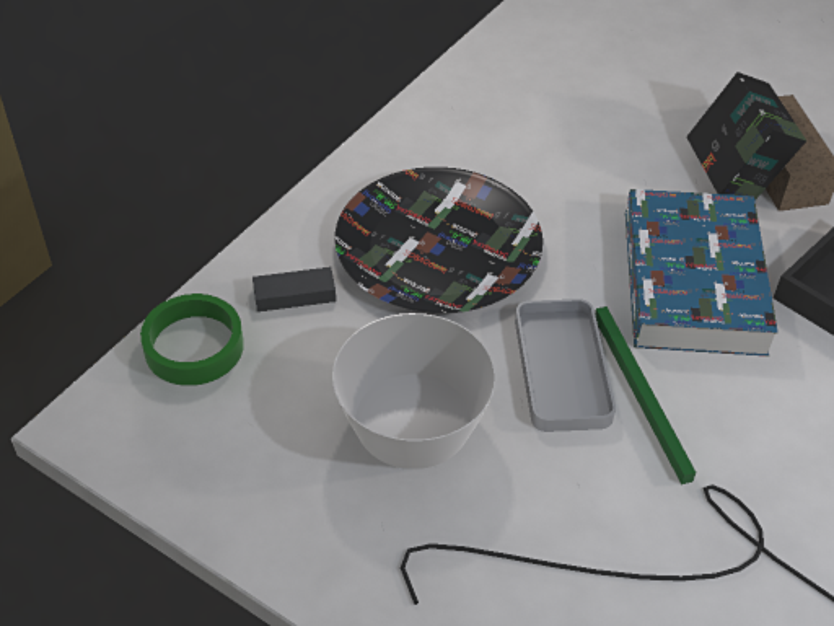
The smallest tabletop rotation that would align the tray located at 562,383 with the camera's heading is 5°.
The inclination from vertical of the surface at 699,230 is 90°.
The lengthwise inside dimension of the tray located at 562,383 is 0.14 m.
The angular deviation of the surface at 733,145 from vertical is 26°.
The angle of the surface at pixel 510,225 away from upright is 70°.
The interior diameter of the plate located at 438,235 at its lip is 0.21 m.
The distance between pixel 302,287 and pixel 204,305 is 0.09 m.
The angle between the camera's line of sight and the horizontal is 48°.
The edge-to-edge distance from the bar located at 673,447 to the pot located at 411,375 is 0.14 m.
